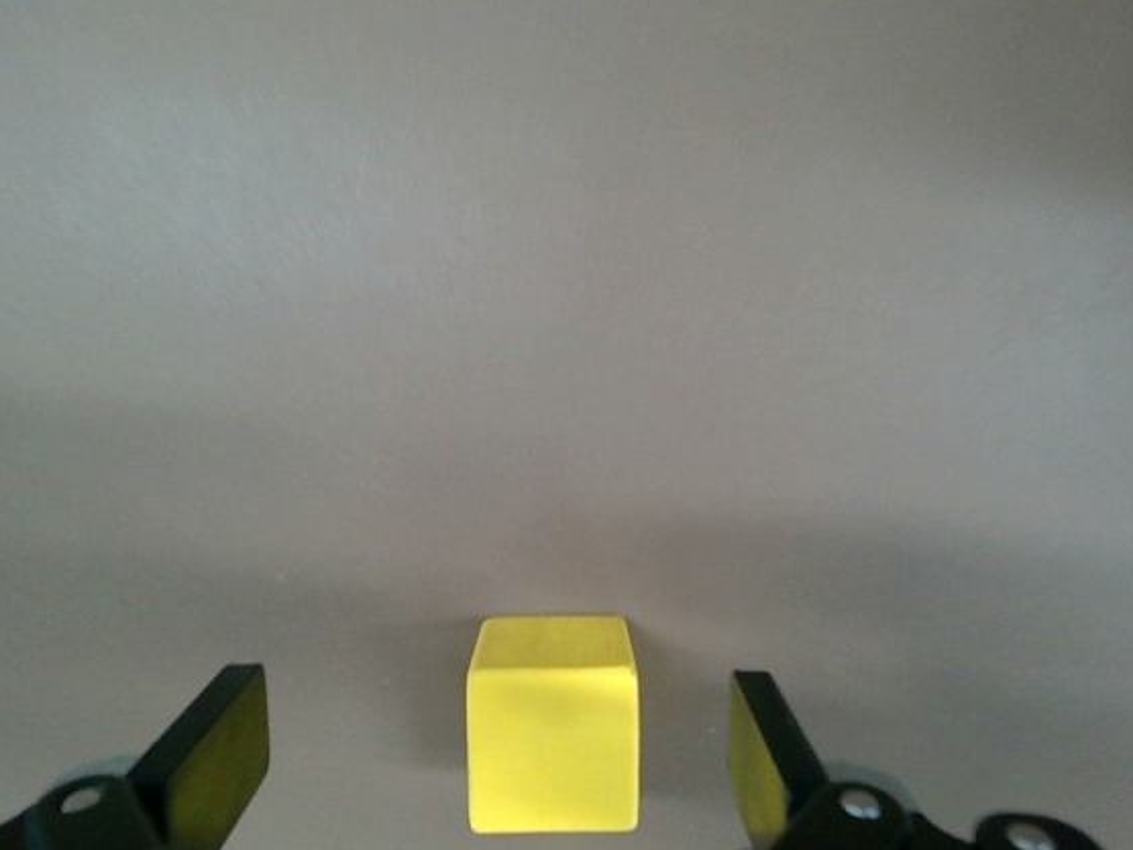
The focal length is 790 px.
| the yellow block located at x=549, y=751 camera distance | 22.6 centimeters |
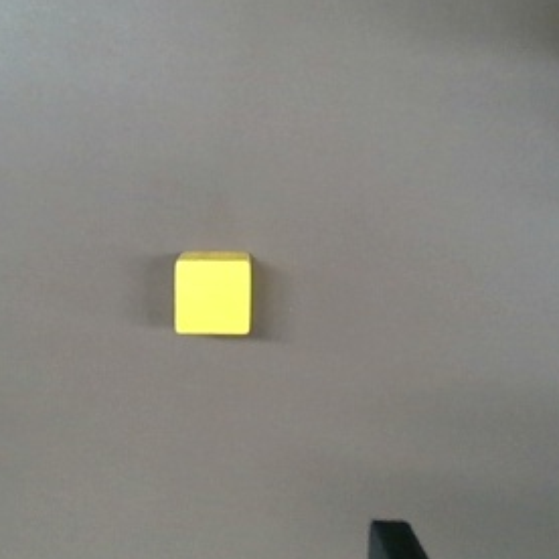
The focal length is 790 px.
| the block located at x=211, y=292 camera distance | 51.8 centimeters |
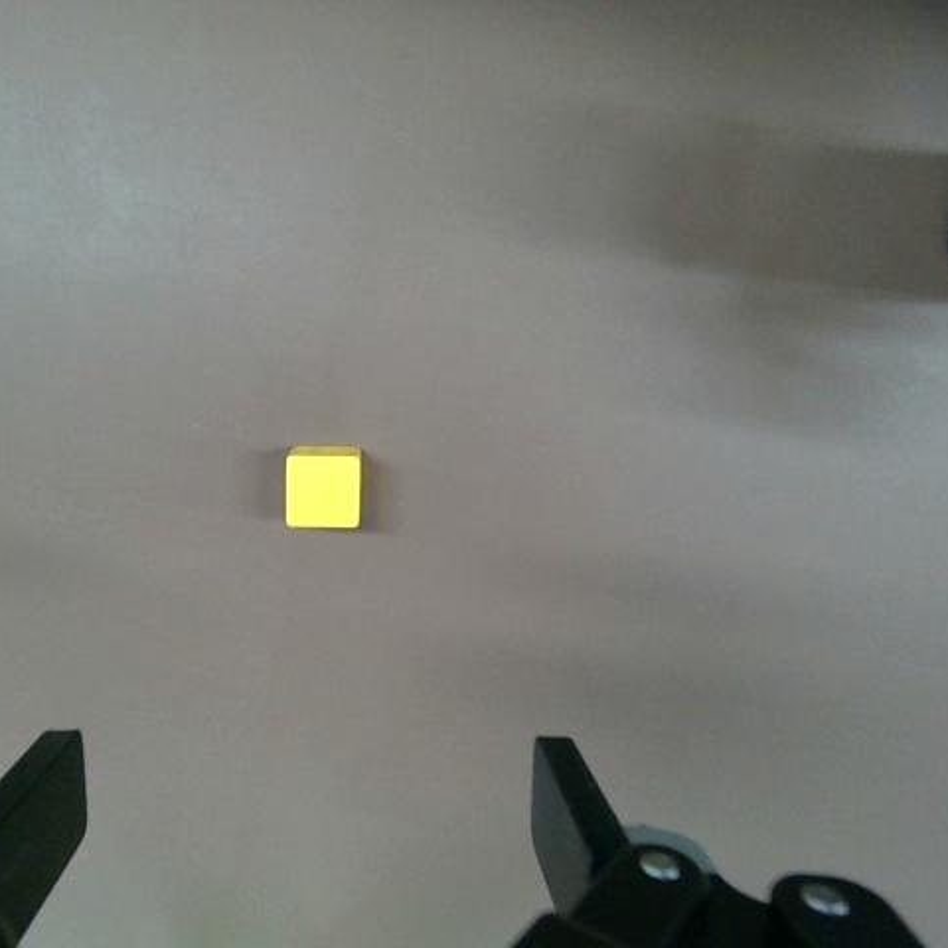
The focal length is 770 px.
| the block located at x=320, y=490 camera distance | 51.4 centimeters |
